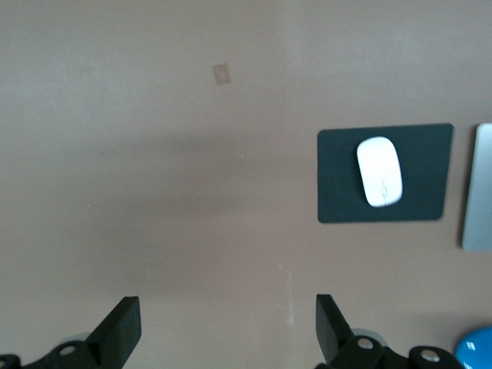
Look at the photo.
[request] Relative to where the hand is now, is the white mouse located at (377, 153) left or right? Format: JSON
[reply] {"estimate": "right"}
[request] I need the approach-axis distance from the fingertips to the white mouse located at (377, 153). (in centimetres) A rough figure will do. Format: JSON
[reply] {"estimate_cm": 30}
